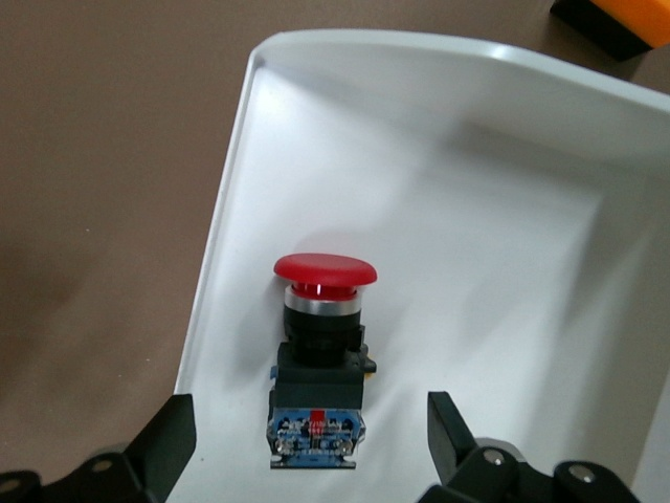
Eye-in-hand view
Estimate the left/right move needed to align the gripper with the red-capped button at pixel (321, 357). Measure in mm. right by 5 mm
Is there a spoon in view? No, there's no spoon.
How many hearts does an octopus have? Three.
Which way in the onboard image, up or down, gets the tool pointing at the red-capped button at pixel (321, 357)? up
What depth would a depth sensor at the camera report for the red-capped button at pixel (321, 357)? Measure in mm. ~148 mm
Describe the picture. A push button with a red mushroom-shaped cap lies in a white bin on a brown surface, with black gripper fingers at the bottom edge and part of an orange and black object in the top right corner.
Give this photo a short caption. Red push button in a white bin
